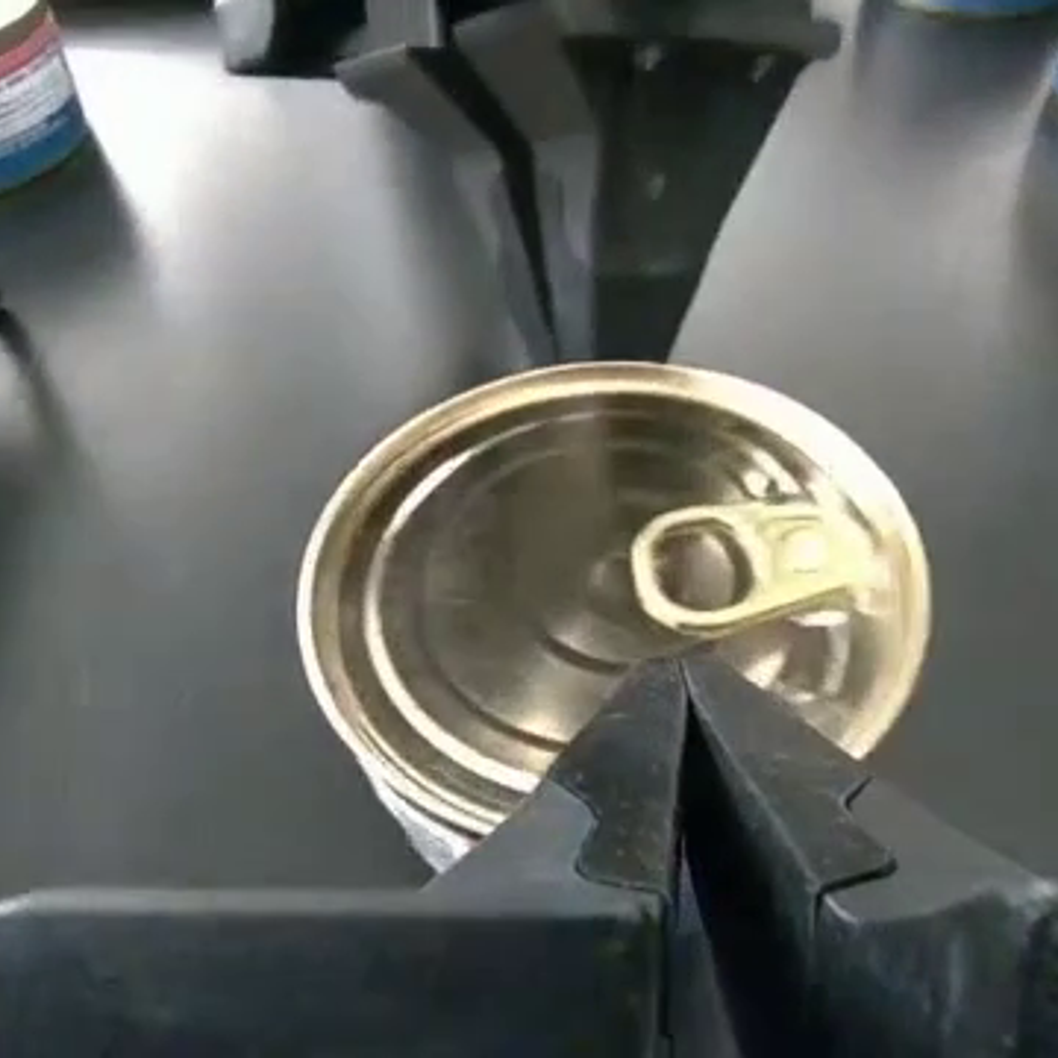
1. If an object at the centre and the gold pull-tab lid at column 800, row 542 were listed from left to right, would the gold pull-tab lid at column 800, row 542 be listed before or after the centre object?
After
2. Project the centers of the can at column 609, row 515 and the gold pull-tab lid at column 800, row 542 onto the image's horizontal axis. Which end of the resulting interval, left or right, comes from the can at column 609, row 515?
Left
